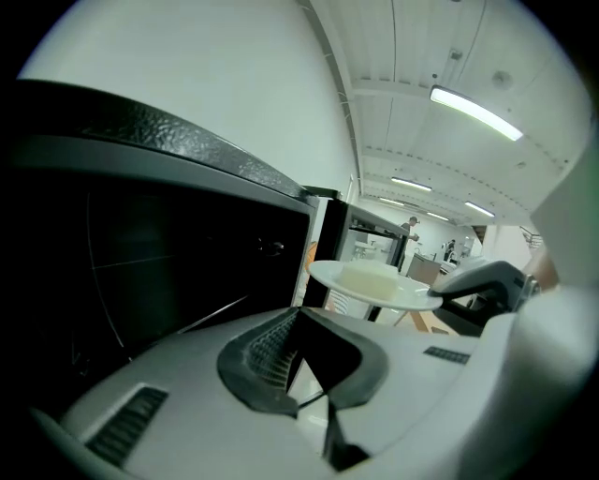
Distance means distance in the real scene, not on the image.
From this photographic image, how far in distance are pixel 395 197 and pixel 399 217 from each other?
66.7cm

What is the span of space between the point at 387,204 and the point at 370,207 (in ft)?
1.991

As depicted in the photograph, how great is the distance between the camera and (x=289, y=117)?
0.755 m

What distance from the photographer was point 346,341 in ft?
0.204

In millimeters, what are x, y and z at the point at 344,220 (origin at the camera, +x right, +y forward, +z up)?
(71, 215, 31)

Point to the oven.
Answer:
(160, 252)

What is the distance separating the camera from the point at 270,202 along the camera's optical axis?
0.423 feet

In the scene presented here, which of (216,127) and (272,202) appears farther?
(216,127)

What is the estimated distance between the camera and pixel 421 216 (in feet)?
12.008

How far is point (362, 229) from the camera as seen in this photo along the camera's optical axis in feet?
0.911

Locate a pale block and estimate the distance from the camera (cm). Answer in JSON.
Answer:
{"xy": [370, 274], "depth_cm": 11.8}

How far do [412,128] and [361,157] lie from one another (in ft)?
4.891

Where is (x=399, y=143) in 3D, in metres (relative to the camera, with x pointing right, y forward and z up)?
(1.950, 2.105, 1.887)

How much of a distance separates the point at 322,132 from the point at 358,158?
2296 millimetres

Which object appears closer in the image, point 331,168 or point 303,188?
point 303,188

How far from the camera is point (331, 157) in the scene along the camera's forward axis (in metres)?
1.629

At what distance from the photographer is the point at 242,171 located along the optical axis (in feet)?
0.293

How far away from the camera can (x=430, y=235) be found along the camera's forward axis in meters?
3.494

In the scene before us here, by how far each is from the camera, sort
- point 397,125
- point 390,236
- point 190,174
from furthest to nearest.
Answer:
point 397,125 → point 390,236 → point 190,174
